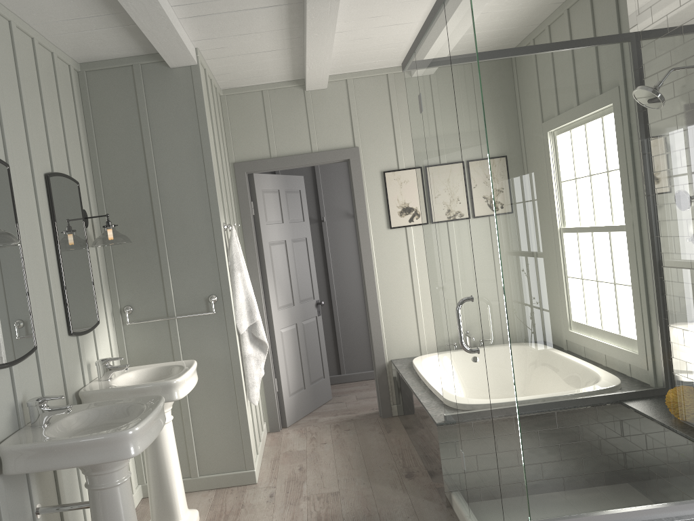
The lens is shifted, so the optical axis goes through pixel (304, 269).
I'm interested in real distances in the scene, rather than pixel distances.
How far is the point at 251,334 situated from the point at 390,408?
1525mm

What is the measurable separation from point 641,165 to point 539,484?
109 cm

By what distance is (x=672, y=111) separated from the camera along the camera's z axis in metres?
1.92

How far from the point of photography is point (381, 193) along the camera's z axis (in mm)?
4801

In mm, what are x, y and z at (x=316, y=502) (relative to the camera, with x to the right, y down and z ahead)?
(67, 1349, 3479)

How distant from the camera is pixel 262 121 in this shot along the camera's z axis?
4.77 m

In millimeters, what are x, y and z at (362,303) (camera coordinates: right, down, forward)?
(594, 346, 6157)

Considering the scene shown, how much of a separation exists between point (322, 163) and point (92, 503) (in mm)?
3135

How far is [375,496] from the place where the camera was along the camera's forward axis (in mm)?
3452

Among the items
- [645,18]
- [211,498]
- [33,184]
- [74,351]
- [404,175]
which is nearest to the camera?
[645,18]

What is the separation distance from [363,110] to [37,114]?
2551 millimetres

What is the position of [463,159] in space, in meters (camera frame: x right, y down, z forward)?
(0.59, -0.41, 2.22)

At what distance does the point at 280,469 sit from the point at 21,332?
6.95ft

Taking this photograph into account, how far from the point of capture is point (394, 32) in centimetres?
391

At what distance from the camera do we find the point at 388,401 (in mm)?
4862

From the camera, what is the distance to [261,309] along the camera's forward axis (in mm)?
4825

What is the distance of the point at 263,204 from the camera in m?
4.94

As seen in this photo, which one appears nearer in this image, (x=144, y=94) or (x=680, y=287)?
(x=680, y=287)

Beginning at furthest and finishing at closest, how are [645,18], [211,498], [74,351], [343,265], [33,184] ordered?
1. [343,265]
2. [211,498]
3. [74,351]
4. [33,184]
5. [645,18]

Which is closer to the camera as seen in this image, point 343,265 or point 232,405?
point 232,405

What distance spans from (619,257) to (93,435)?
1947mm

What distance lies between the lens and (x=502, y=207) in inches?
76.2

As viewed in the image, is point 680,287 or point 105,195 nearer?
point 680,287
